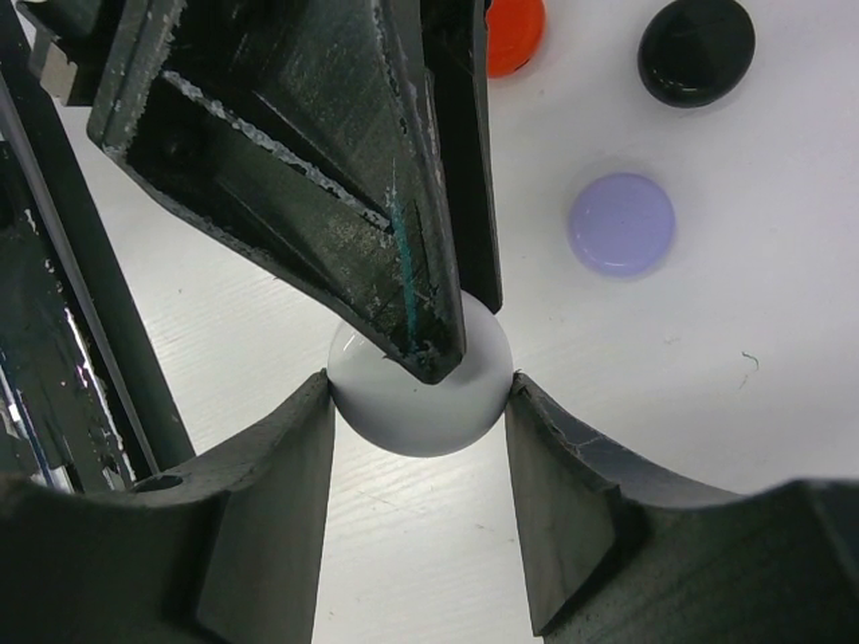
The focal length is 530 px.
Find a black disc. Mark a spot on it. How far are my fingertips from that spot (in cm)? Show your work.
Where the fingertips would meet: pixel (422, 383), depth ~ 14.9 cm
Black disc: pixel (695, 52), depth ~ 23.3 cm
Ahead = object depth - fingertip depth = 23.3 - 14.9 = 8.4 cm
Right of the fingertips ~ 12.1 cm
Down from the fingertips ~ -13.8 cm
Distance = sqrt(ahead**2 + right**2 + down**2) = sqrt(8.4**2 + 12.1**2 + (-13.8)**2) = 20.2 cm
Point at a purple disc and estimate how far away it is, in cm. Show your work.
Position in the image: (622, 215)
Edge pixels: (568, 224), (674, 224)
Size in pixels = 674 - 568 = 106 px
Real size ~ 4.7 cm
Distance from the camera = focal length * real size / size in pixels = 530 * 4.7 / 106 = 23.5 cm
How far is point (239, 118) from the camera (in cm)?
9.7
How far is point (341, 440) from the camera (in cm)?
29.6
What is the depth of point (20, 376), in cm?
33.6
